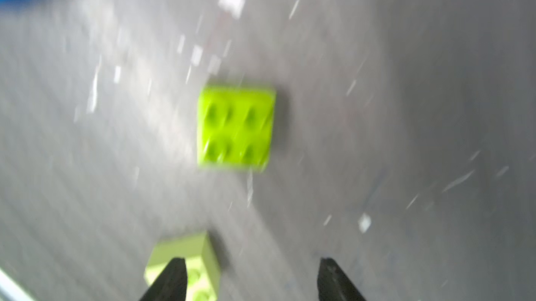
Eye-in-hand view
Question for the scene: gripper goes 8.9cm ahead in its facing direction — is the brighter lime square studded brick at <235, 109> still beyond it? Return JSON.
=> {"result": false}
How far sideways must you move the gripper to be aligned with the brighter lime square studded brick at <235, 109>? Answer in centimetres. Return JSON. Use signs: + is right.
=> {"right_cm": -1.2}
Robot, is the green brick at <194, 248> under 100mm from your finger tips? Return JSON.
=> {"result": true}
